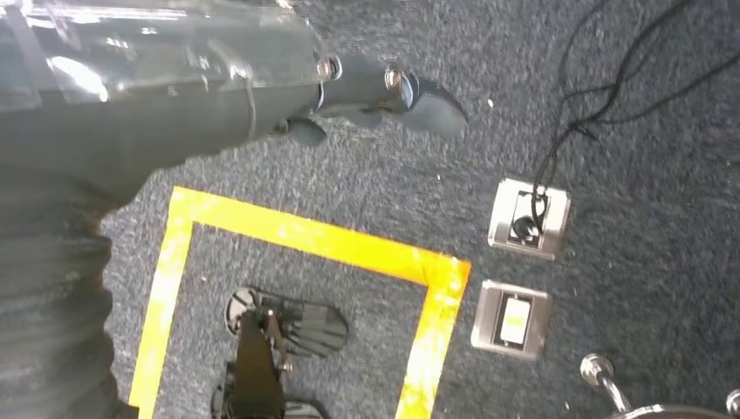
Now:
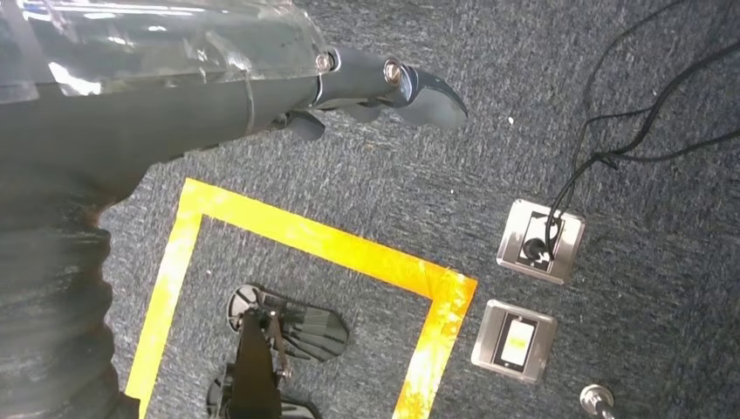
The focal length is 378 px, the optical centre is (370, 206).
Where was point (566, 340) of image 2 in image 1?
[563, 315]
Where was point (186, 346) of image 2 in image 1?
[186, 355]
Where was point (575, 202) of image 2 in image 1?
[559, 177]
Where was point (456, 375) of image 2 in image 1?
[458, 359]
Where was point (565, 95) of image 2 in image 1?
[541, 74]
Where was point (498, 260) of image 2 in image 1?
[490, 241]
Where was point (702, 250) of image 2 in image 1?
[685, 214]
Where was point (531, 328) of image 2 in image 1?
[527, 306]
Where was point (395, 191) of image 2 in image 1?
[383, 182]
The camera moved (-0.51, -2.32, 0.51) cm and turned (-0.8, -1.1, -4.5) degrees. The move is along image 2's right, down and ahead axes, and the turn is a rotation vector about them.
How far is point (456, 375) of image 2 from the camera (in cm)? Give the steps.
Same point in image 1: (458, 359)
Lens distortion: small
Without the rotation = (458, 359) rotated by (0.8, 1.1, 4.5) degrees = (453, 360)
Shift in y = 360 − 375 = -15 px
Pixels from centre = 360 − 206 = 154 px
Depth = (focal length × move down − pixels from centre × move ahead) ÷ shift = (378 × (-2.32) − 154 × 0.51) ÷ (-15) = (-876.96 − 78.54) ÷ (-15) = -955.5 ÷ (-15) = 63.7 cm
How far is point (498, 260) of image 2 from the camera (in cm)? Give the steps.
Same point in image 1: (490, 241)
Lens distortion: small
Without the rotation = (490, 241) rotated by (0.8, 1.1, 4.5) degrees = (495, 246)
Shift in y = 246 − 260 = -14 px
Pixels from centre = 246 − 206 = 40 px
Depth = (focal length × move down − pixels from centre × move ahead) ÷ shift = (378 × (-2.32) − 40 × 0.51) ÷ (-14) = (-876.96 − 20.4) ÷ (-14) = -897.36 ÷ (-14) = 64.1 cm
